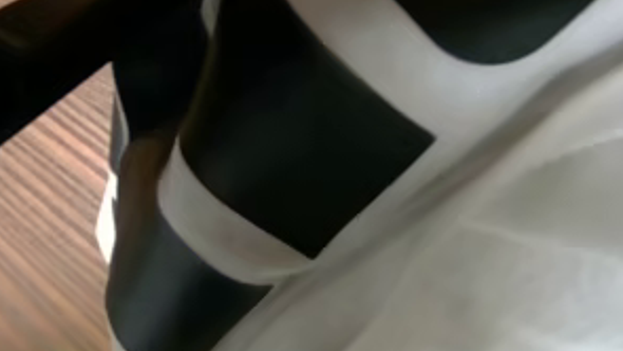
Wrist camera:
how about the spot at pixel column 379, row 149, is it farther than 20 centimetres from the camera no
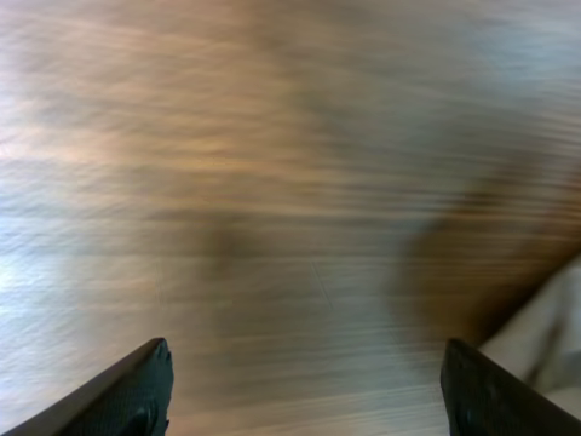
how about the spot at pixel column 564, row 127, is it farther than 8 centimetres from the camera yes
